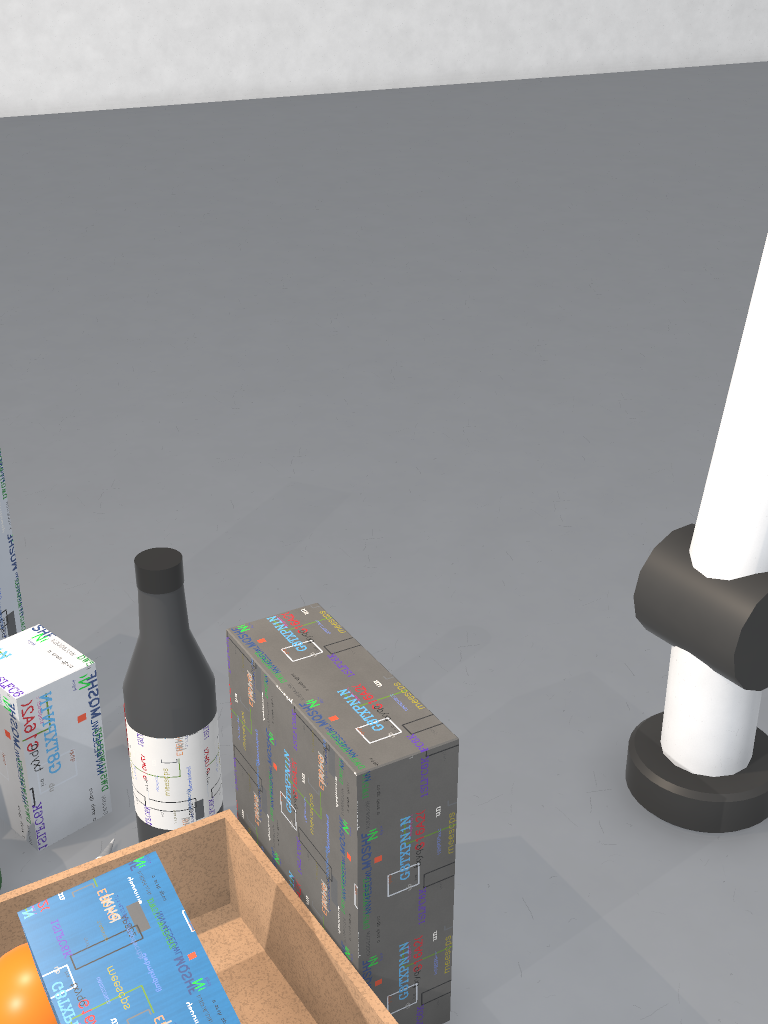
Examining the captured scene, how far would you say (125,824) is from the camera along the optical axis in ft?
3.17

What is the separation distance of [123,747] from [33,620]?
220mm

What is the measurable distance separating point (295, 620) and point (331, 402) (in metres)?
0.88

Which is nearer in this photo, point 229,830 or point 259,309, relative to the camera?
point 229,830

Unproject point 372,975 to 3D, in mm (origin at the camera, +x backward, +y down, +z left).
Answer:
(-755, 260, 6)

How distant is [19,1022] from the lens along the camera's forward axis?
2.391 ft

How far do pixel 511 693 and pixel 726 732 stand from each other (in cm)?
21.7

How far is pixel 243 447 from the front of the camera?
1.55m

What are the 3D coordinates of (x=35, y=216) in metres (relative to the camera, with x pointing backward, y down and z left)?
(-2.472, -0.543, 0.640)

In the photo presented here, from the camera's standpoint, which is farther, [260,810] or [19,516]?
[19,516]

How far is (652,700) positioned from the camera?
3.627 ft

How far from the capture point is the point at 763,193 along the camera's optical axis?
263.5 cm

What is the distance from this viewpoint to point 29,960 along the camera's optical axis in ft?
2.45

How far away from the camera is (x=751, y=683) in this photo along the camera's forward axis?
0.91 metres

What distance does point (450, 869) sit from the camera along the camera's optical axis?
2.470ft

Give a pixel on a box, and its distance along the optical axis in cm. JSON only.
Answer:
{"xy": [50, 738], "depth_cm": 91.4}

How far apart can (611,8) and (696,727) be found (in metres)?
3.33

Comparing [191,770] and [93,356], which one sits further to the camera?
[93,356]
